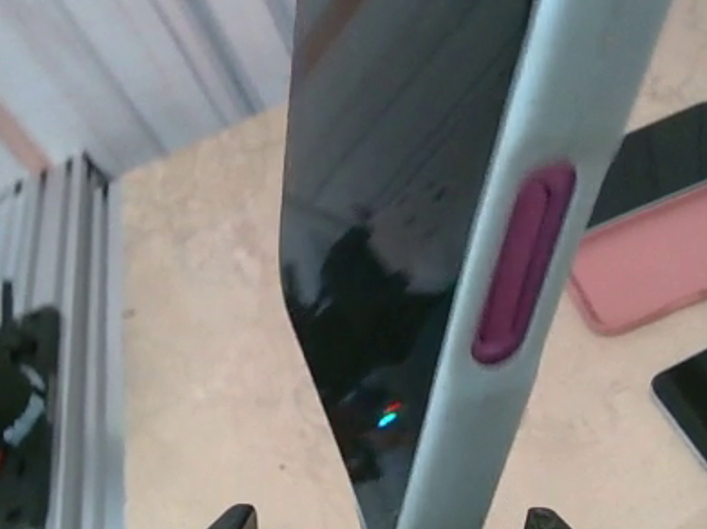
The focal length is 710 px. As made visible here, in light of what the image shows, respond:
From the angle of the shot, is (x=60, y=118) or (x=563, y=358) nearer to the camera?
(x=563, y=358)

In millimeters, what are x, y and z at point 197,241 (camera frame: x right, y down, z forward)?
(-128, -19, 598)

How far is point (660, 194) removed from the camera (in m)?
0.452

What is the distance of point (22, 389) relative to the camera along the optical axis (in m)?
0.512

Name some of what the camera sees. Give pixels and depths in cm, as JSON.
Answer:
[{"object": "magenta side button", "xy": [514, 262], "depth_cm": 6.0}]

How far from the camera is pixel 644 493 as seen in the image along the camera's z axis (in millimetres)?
344

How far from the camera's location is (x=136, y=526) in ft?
1.429

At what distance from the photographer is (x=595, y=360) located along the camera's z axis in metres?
0.402

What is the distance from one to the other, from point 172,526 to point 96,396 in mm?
139

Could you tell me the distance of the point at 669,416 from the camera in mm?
363

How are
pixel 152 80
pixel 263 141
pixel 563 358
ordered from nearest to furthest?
pixel 563 358
pixel 263 141
pixel 152 80

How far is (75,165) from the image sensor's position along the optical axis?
2.458 ft

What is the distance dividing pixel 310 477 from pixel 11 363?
24.8cm

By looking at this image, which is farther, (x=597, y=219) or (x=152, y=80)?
(x=152, y=80)

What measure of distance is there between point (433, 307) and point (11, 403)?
0.507 meters

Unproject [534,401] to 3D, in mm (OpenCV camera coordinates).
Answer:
(103, 78, 397)

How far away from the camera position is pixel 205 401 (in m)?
0.482

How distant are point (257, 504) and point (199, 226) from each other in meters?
0.270
